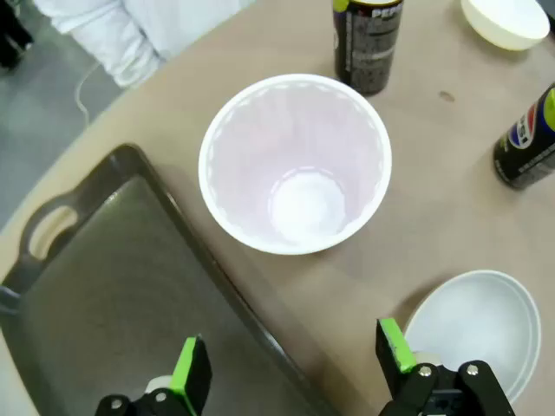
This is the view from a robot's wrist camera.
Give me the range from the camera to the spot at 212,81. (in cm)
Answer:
28.1 cm from the camera.
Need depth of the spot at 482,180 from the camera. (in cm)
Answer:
24.6 cm, roughly.
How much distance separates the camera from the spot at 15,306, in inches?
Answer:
Roughly 9.7 in.
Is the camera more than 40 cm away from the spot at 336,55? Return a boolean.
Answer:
False
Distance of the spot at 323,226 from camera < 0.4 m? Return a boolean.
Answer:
True
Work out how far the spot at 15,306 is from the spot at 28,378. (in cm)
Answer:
That's roughly 7.9 cm.
